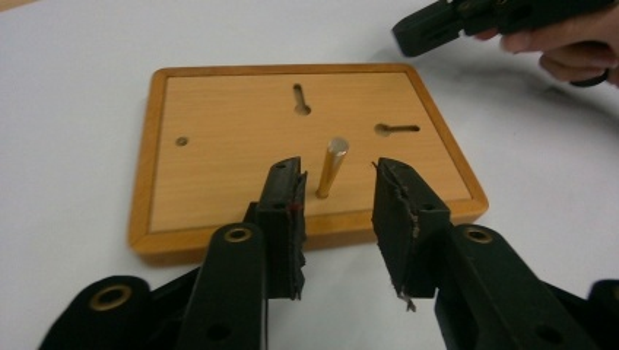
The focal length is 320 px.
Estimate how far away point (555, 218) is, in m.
0.185
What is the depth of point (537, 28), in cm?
19.2
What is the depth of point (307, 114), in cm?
19.0
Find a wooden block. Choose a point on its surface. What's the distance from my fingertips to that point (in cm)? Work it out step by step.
Where the fingertips would meet: pixel (337, 180), depth ≈ 11.2 cm
Wooden block: pixel (227, 126), depth ≈ 17.4 cm
Ahead = object depth - fingertip depth = 17.4 - 11.2 = 6.2 cm
Right of the fingertips ≈ -5.5 cm
Down from the fingertips ≈ -2.9 cm
Total distance = √(ahead² + right² + down²) = √(6.2² + (-5.5)² + (-2.9)²) = 8.8 cm
